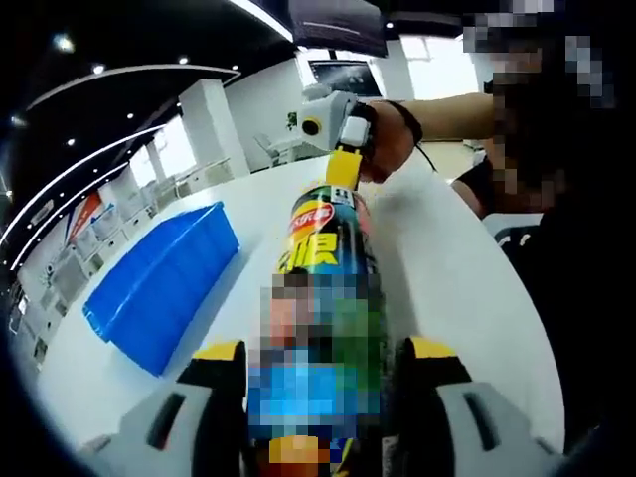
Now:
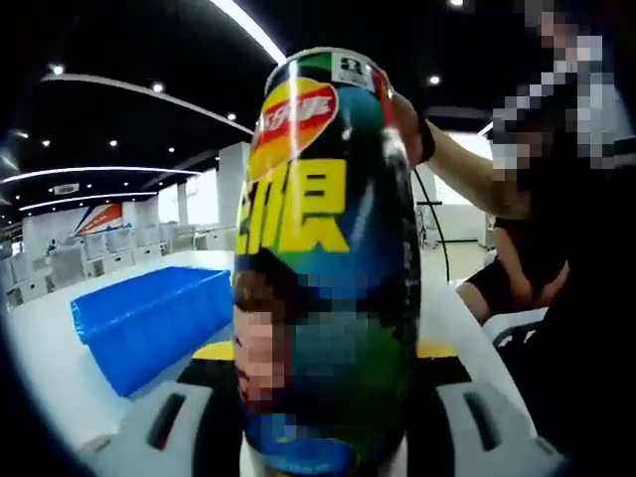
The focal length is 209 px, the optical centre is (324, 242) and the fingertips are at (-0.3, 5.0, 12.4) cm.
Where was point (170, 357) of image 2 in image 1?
[187, 311]
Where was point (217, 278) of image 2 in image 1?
[210, 213]
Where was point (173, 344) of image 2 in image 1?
[186, 296]
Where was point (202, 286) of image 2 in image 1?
[198, 226]
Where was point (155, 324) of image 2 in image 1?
[163, 284]
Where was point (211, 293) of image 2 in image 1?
[209, 230]
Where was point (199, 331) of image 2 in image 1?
[206, 273]
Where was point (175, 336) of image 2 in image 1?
[185, 287]
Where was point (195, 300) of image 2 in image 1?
[195, 243]
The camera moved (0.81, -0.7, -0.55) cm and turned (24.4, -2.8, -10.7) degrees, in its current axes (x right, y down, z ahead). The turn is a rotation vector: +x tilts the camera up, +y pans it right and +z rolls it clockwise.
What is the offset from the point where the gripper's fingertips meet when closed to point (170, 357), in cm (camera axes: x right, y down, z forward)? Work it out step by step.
Match in image 1: (187, 311)
Lens distortion: too large to triangulate
Estimated depth ≈ 15.3 cm
Right of the camera ≈ -16.6 cm
Down from the camera ≈ 12.4 cm
From the fingertips = (right, down, depth) - fingertips = (-16.6, 12.4, 15.3) - (-0.3, 5.0, 12.4) = (-16.3, 7.4, 2.9) cm
Between the fingers? no
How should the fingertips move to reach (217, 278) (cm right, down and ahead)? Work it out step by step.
Match in image 1: (210, 213)
Lens distortion: too large to triangulate
Estimated depth ≈ 24.2 cm
Right of the camera ≈ -13.9 cm
Down from the camera ≈ 4.7 cm
From the fingertips = (right, down, depth) - fingertips = (-13.9, 4.7, 24.2) - (-0.3, 5.0, 12.4) = (-13.6, -0.3, 11.8) cm
Between the fingers? no
